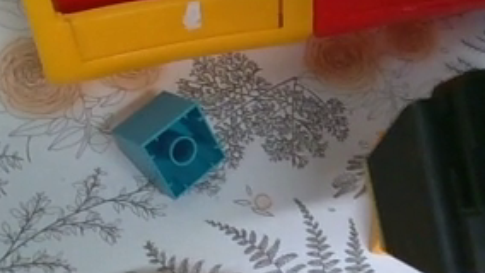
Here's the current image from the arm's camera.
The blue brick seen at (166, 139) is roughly 1.4 inches across.
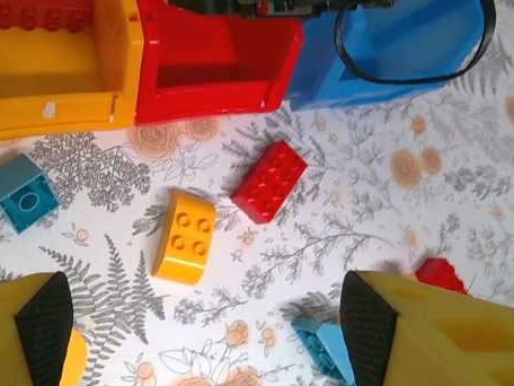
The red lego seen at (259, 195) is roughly 1.4 inches across.
